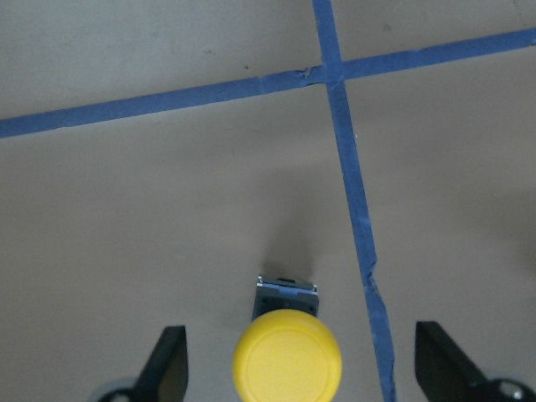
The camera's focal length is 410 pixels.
jaw alignment to the yellow button @ column 287, row 358 = Left 0.4 cm, down 1.0 cm.
depth at the yellow button @ column 287, row 358 = 16.4 cm.
